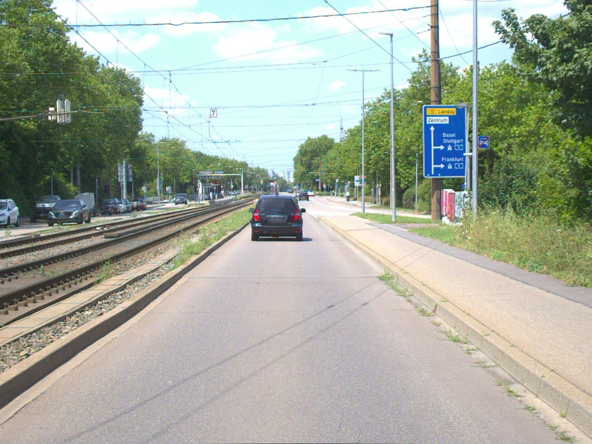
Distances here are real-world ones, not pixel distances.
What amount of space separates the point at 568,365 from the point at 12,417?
15.2 ft

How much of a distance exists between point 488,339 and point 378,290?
7860mm

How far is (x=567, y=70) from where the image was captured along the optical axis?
19032 mm

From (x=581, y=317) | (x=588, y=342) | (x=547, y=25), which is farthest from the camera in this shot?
(x=547, y=25)

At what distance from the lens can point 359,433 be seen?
8412 mm

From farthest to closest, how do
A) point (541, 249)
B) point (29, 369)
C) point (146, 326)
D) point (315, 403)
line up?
1. point (541, 249)
2. point (146, 326)
3. point (29, 369)
4. point (315, 403)

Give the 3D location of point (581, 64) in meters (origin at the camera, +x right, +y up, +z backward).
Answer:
(4.66, 2.56, -20.65)

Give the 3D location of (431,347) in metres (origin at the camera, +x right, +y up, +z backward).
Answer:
(1.40, -1.29, -13.09)

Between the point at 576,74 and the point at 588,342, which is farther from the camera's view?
the point at 576,74

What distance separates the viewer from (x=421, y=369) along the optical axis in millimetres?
11584

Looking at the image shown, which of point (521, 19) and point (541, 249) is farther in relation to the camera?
point (541, 249)

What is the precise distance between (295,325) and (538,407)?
604 cm

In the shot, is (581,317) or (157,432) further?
(581,317)

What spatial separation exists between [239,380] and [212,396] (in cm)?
82

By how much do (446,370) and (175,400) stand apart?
9.56 feet

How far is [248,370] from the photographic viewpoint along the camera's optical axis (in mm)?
11288

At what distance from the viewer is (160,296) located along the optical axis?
62.2 feet

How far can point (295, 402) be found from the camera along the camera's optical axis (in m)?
9.72

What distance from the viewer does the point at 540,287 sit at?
59.9ft

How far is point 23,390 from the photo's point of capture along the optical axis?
9665 millimetres

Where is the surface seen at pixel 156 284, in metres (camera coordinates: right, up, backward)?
(-2.26, -1.01, -20.59)

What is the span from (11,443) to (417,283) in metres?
13.9

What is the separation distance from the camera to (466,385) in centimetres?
1065
